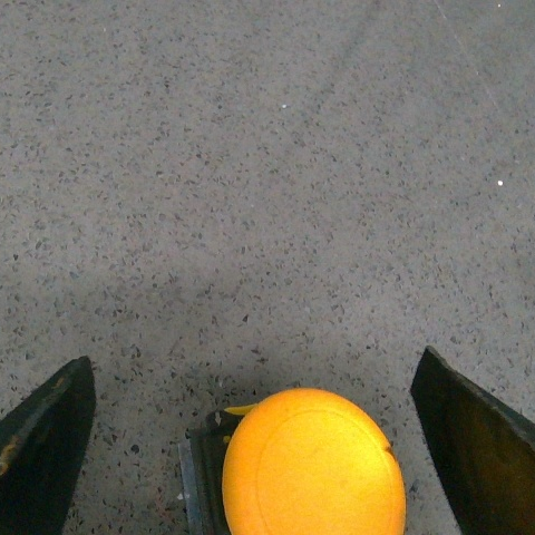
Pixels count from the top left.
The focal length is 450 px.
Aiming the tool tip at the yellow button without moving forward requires 9 millimetres to the right and 5 millimetres down.
